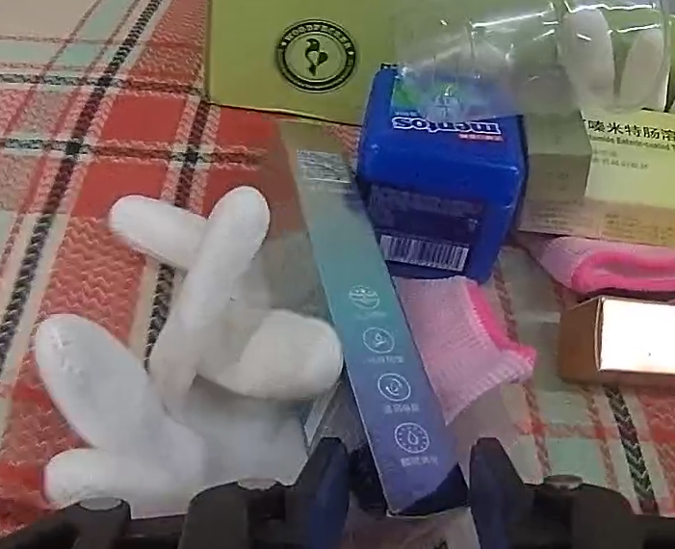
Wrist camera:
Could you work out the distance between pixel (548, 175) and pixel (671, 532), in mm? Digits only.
164
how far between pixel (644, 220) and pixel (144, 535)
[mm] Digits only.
212
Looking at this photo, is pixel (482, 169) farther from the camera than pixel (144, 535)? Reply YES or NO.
YES
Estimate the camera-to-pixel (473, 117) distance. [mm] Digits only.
231
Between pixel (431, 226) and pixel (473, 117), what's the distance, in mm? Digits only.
39
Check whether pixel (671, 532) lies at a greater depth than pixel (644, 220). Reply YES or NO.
NO
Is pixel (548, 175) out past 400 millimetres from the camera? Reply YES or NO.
NO
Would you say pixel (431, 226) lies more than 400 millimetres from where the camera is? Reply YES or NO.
NO
